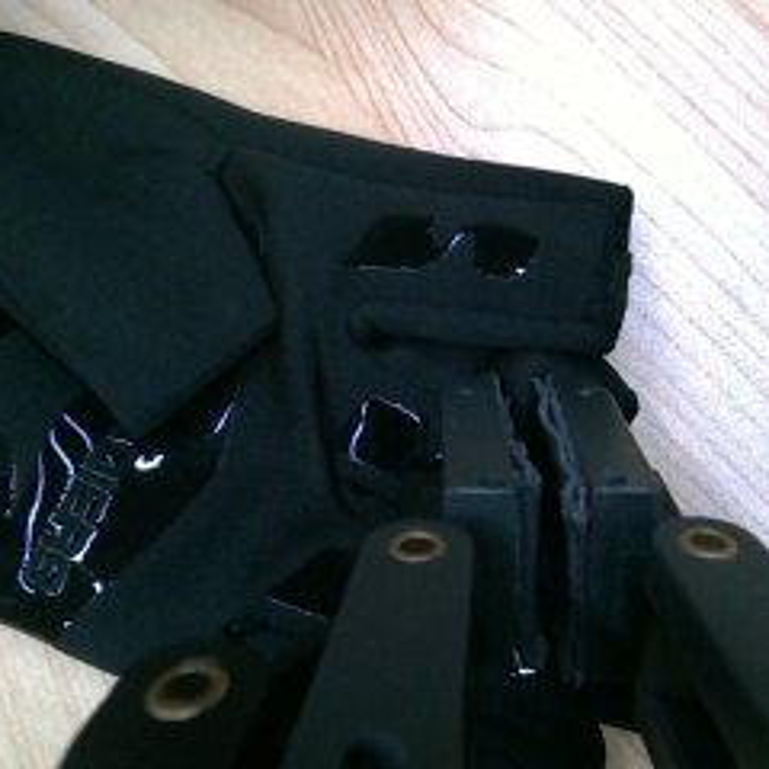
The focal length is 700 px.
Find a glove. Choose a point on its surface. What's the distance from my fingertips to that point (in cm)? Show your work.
Where the fingertips would meet: at (518, 424), depth: about 11.2 cm
Glove: at (152, 296), depth: about 10.2 cm
Ahead = object depth - fingertip depth = 10.2 - 11.2 = -1.0 cm
Right of the fingertips: about -5.5 cm
Down from the fingertips: about -1.9 cm
Distance = sqrt(ahead^2 + right^2 + down^2) = sqrt((-1.0)^2 + (-5.5)^2 + (-1.9)^2) = 5.9 cm
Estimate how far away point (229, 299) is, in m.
0.103
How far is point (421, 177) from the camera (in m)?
0.108
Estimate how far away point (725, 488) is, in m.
0.113
